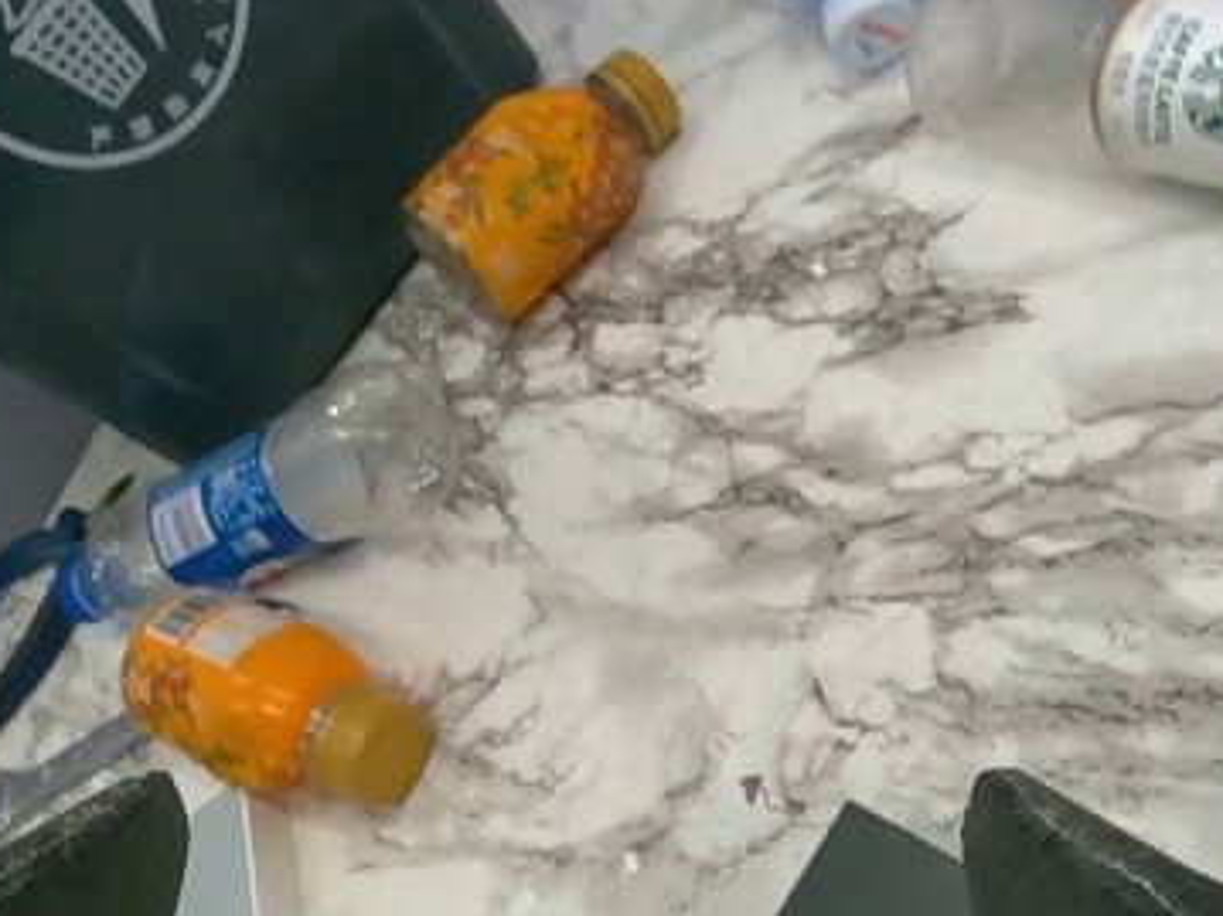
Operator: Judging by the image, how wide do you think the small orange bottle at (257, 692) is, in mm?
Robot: 63 mm
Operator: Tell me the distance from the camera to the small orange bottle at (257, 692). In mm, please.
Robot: 467 mm
